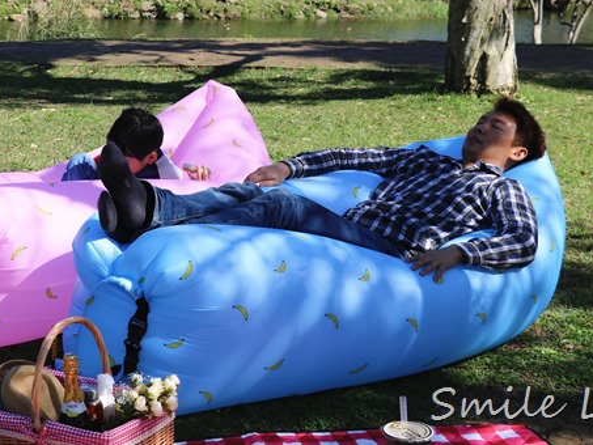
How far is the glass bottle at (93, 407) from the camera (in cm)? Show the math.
Edges: (90, 389), (99, 431)
Real span ≈ 13.0 cm
Span in pixels = √((99 − 90)² + (431 − 389)²) = 43 px
Focal length ≈ 1040 px
Distance = focal length × real span ÷ span in pixels = 1040 × 13.0 ÷ 43 = 314.4 cm
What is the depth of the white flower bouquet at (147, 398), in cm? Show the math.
Edges: (114, 396), (178, 397)
Real span ≈ 19.8 cm
Span in pixels = √((178 − 114)² + (397 − 396)²) = 64 px
Distance = focal length × real span ÷ span in pixels = 1040 × 19.8 ÷ 64 = 321.8 cm
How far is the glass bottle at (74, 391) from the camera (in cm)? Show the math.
Edges: (75, 356), (75, 425)
Real span ≈ 22.1 cm
Span in pixels = 425 − 356 = 69 px
Distance = focal length × real span ÷ span in pixels = 1040 × 22.1 ÷ 69 = 333.1 cm
